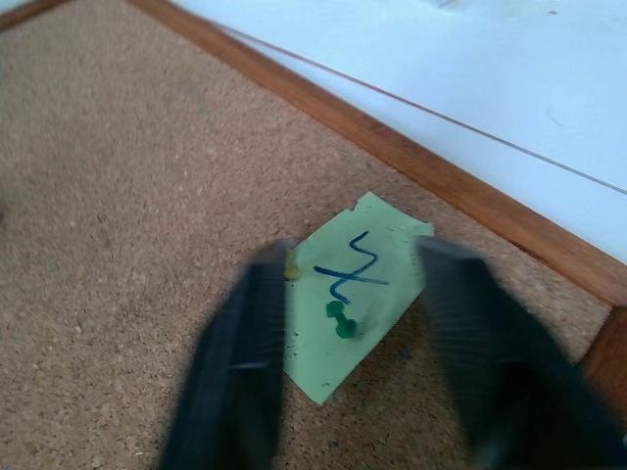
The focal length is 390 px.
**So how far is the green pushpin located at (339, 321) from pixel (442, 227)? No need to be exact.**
roughly 2 inches

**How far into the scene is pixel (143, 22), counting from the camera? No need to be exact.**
roughly 10 inches

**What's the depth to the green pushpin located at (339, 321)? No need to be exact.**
roughly 5 inches

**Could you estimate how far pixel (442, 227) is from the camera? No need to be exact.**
roughly 6 inches

